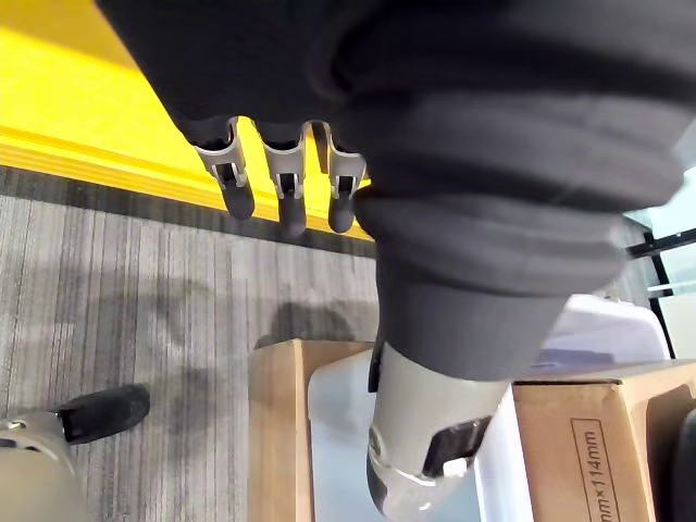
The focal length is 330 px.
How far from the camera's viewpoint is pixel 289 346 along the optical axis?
0.598 m

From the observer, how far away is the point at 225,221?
0.627m

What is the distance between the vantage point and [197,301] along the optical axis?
564 millimetres

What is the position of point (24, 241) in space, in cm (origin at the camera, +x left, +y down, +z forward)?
(46.9, -4.5, 46.2)

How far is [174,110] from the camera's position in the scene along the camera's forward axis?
0.095 meters

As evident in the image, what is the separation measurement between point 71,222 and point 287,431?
0.478 m

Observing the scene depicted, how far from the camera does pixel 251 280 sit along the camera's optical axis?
625 millimetres

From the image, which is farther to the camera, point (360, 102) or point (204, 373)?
point (204, 373)

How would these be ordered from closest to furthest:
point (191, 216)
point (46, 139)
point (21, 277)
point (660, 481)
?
point (660, 481) < point (46, 139) < point (21, 277) < point (191, 216)

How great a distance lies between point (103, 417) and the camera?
1.480 feet

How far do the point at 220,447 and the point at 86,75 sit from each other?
535 mm

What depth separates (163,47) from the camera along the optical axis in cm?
6.9

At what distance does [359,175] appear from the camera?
0.152 metres

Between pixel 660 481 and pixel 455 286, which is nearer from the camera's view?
pixel 455 286

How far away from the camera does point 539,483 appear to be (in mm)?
220

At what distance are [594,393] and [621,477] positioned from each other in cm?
4.7

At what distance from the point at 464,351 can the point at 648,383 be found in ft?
0.690

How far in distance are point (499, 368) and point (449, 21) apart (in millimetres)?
61

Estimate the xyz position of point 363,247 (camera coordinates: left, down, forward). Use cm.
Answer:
(-2.0, -6.2, 79.7)

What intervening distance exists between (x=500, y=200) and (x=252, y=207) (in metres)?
0.149

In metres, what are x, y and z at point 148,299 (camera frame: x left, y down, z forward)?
(0.332, 0.042, 0.527)

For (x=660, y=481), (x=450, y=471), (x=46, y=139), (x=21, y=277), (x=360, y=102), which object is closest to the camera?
(x=360, y=102)

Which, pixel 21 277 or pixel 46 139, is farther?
pixel 21 277
